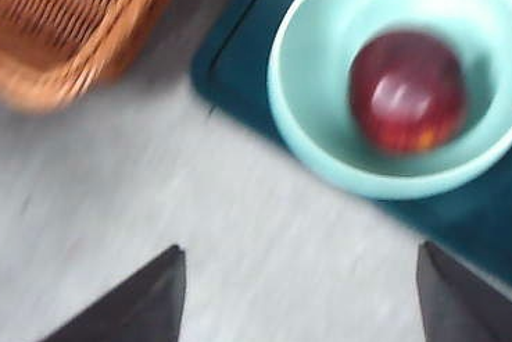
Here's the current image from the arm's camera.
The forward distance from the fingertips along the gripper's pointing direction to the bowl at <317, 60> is 8.1 in.
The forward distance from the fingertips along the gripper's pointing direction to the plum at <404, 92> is 6.3 in.
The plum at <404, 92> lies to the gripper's right.
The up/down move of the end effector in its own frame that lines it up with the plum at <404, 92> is 0.8 in down.
